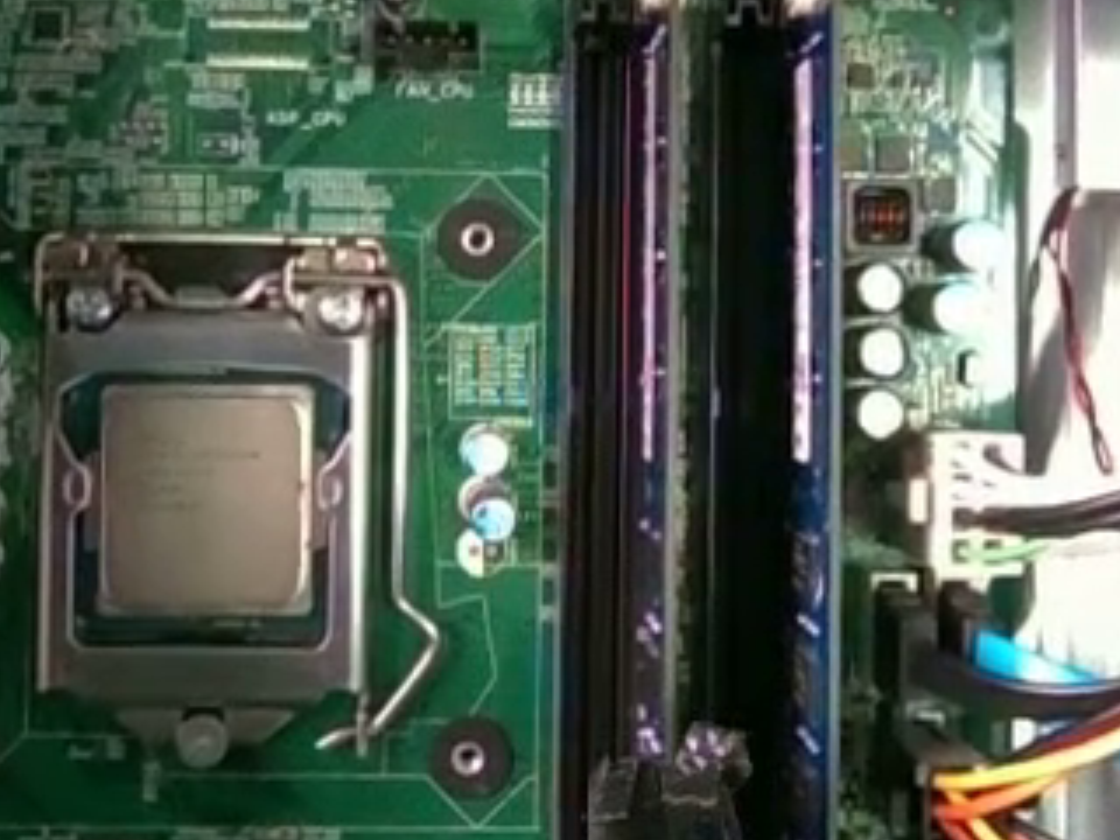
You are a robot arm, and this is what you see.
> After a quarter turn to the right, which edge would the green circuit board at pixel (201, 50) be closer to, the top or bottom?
top
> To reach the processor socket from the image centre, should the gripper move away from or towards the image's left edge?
towards
